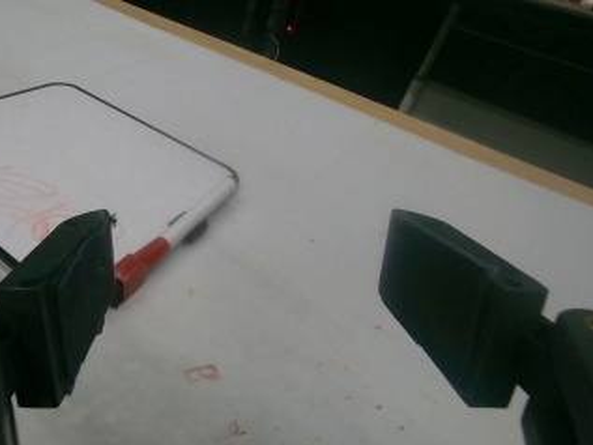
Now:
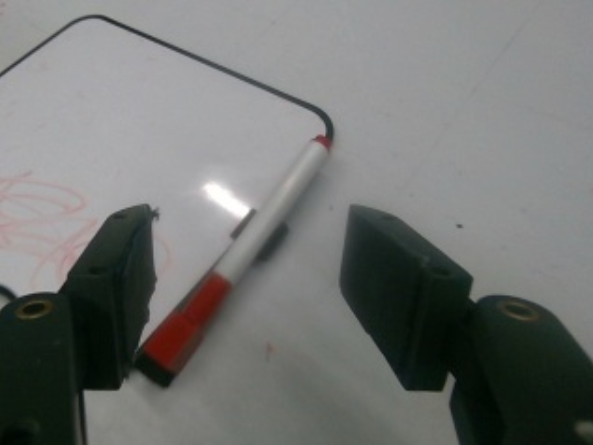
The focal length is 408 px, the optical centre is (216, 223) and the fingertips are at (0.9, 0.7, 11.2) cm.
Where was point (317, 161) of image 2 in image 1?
[229, 189]
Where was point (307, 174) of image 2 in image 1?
[222, 196]
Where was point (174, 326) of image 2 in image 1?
[132, 260]
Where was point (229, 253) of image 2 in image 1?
[167, 230]
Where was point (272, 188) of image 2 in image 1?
[197, 201]
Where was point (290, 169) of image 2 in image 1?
[210, 192]
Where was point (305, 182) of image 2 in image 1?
[220, 200]
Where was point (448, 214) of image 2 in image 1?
[304, 233]
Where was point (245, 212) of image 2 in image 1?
[178, 212]
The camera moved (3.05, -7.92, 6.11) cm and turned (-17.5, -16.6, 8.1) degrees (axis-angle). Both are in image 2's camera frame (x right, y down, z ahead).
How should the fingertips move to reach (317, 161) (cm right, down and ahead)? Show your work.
Match in image 1: (229, 189)
Lens distortion: small
With the camera's turn undone = (229, 189) rotated by (17.5, 16.6, -8.1) degrees = (343, 39)
Parallax in y = 39 - 161 = -122 px
Pixels from centre = 39 - 223 = -184 px
Depth = (focal length * move down - pixels from centre * move ahead) / parallax = (408 * (-7.92) - (-184) * 6.11) / (-122) = (-3231.36 - (-1124.24)) / (-122) = -2107.12 / (-122) = 17.3 cm
Right of the camera = (x - centre x) * depth / focal length = (317 - 216) * 17.3 / 408 = 4.3 cm
Down from the camera = (y - centre y) * depth / focal length = (161 - 223) * 17.3 / 408 = -2.6 cm
Offset = (right, down, depth) - fingertips = (4.3, -2.6, 17.3) - (0.9, 0.7, 11.2) = (3.4, -3.3, 6.1) cm
Is that point where the fingertips would close? no
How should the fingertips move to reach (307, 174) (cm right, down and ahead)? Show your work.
Match in image 1: (222, 196)
Lens distortion: small
With the camera's turn undone = (222, 196) rotated by (17.5, 16.6, -8.1) degrees = (336, 49)
Parallax in y = 49 - 174 = -125 px
Pixels from centre = 49 - 223 = -174 px
Depth = (focal length * move down - pixels from centre * move ahead) / parallax = (408 * (-7.92) - (-174) * 6.11) / (-125) = (-3231.36 - (-1063.14)) / (-125) = -2168.22 / (-125) = 17.3 cm
Right of the camera = (x - centre x) * depth / focal length = (307 - 216) * 17.3 / 408 = 3.9 cm
Down from the camera = (y - centre y) * depth / focal length = (174 - 223) * 17.3 / 408 = -2.1 cm
Offset = (right, down, depth) - fingertips = (3.9, -2.1, 17.3) - (0.9, 0.7, 11.2) = (3.0, -2.8, 6.1) cm
Is that point where the fingertips would close? no
